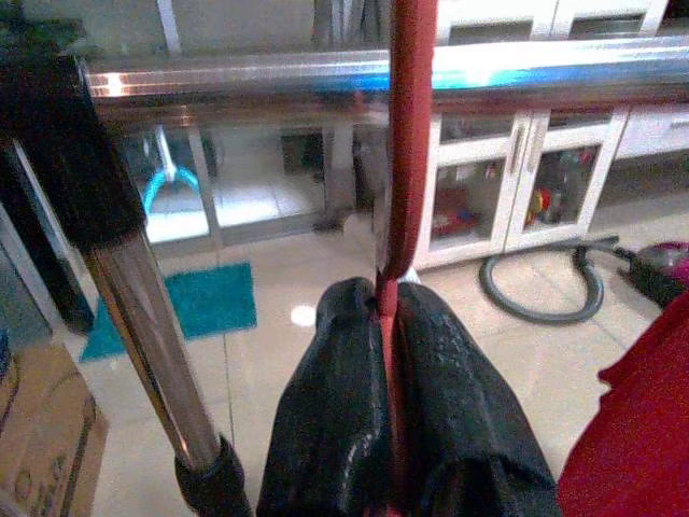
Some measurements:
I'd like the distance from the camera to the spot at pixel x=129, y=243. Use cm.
I'd estimate 18.1 centimetres.
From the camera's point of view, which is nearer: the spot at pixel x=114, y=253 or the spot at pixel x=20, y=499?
That would be the spot at pixel x=114, y=253.
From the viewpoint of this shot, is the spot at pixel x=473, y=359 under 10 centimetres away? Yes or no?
yes
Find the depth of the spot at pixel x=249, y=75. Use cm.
Around 12.9 centimetres.
